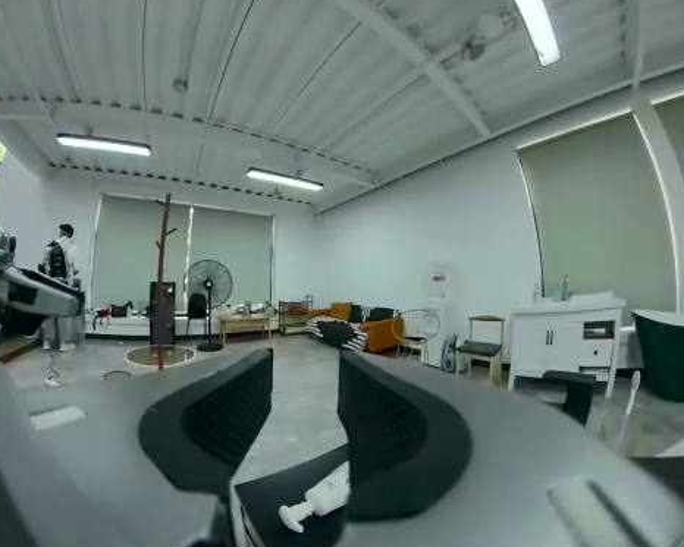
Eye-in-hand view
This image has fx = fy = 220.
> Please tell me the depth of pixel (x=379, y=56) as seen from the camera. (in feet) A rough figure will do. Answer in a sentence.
The camera is 4 ft from pixel (x=379, y=56).
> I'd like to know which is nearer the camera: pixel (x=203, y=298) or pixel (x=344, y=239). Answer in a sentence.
The closer one is pixel (x=203, y=298).
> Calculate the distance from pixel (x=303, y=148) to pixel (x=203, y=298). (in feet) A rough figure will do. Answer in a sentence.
My estimate is 10 ft.
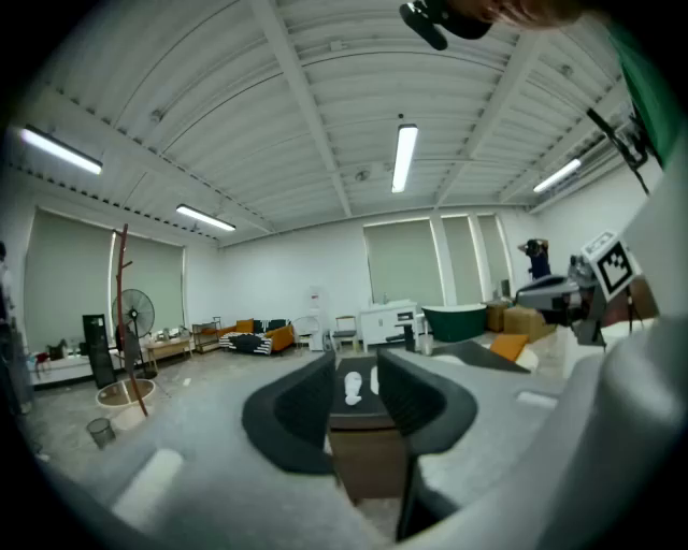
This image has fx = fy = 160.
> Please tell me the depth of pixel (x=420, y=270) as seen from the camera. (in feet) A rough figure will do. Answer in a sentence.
The camera is 11 ft from pixel (x=420, y=270).
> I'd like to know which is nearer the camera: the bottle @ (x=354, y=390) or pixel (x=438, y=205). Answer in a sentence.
The closer one is the bottle @ (x=354, y=390).
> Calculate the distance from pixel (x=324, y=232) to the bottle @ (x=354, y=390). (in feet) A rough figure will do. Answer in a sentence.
My estimate is 11 ft.
